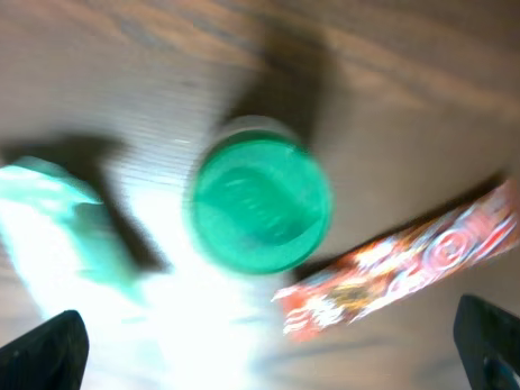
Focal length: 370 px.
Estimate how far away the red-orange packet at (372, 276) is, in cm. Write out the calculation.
Real size ≈ 17.9 cm
Opposite edges: (285, 317), (518, 209)
Size in the image = √((518 - 285)² + (317 - 209)²) = 257 px
Depth = focal length × real size / size in the image = 370 × 17.9 / 257 = 25.8 cm
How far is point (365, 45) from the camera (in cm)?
22.1
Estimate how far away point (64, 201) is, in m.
0.201
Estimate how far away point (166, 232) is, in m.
0.256
